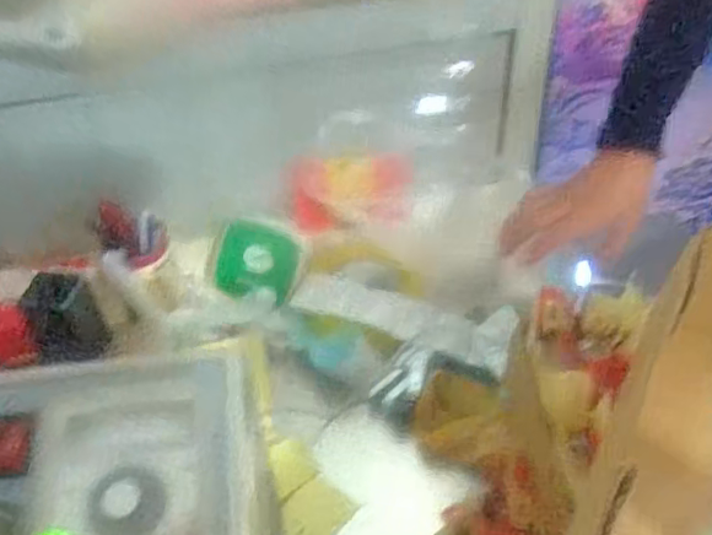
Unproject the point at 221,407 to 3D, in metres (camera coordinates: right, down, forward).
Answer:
(-0.063, 0.066, 0.339)

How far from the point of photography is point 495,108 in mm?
808

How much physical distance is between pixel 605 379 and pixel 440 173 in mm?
355

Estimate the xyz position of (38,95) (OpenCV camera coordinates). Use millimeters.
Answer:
(-322, -175, 729)

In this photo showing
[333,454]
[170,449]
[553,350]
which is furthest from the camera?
[333,454]

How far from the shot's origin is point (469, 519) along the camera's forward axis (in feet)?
1.772

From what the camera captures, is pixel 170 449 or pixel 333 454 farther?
pixel 333 454

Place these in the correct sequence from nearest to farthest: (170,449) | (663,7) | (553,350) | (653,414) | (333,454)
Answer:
(170,449)
(653,414)
(553,350)
(333,454)
(663,7)

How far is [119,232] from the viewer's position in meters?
0.808

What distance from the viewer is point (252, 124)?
2.664 ft

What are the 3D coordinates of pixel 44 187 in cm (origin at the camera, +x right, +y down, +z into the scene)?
(-34.2, -8.8, 79.0)

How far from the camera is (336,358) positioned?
0.761 metres

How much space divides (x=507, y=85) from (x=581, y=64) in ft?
0.718

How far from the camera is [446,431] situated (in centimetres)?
69.5

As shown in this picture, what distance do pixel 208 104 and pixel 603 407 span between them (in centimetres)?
52.2

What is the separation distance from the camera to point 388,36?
76.1cm

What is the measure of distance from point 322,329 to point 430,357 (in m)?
0.118

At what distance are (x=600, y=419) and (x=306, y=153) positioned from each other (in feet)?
1.495

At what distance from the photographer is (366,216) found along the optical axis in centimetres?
82.8

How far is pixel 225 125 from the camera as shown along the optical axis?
0.809 meters

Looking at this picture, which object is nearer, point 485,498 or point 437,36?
point 485,498

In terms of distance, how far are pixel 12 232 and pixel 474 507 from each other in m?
0.588

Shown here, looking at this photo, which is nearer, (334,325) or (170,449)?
(170,449)
